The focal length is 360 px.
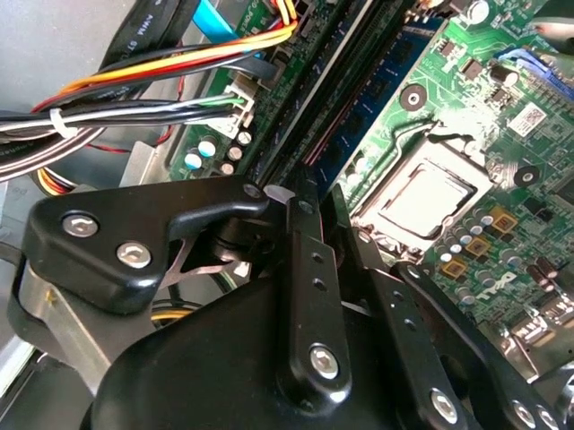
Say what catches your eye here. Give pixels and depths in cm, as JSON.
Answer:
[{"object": "motherboard", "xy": [502, 81], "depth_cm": 14.2}, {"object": "ram", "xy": [392, 90], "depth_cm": 12.7}]

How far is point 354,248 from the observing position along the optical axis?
123 mm

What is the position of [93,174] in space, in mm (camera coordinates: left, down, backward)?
(106, -21, -194)

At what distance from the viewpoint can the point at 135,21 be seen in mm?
95

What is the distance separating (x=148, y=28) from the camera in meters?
0.097

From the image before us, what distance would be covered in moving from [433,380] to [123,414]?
2.33 inches

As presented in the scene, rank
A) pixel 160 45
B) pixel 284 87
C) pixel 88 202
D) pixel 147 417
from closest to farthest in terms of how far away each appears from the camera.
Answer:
pixel 147 417 < pixel 88 202 < pixel 160 45 < pixel 284 87

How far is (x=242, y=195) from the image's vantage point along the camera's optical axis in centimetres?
11.2

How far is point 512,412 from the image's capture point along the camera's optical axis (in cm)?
7.9

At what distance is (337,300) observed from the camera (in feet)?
0.276

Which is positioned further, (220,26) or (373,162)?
(373,162)

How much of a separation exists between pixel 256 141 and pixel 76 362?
0.113 meters

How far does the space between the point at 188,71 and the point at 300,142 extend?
0.204 ft

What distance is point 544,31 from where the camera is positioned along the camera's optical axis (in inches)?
4.66

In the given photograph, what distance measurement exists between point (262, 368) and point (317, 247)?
0.139ft

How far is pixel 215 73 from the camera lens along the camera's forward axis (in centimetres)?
15.3

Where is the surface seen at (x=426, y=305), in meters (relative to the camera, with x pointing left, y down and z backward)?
(-0.044, 0.029, -0.111)

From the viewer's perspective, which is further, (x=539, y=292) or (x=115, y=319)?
(x=539, y=292)
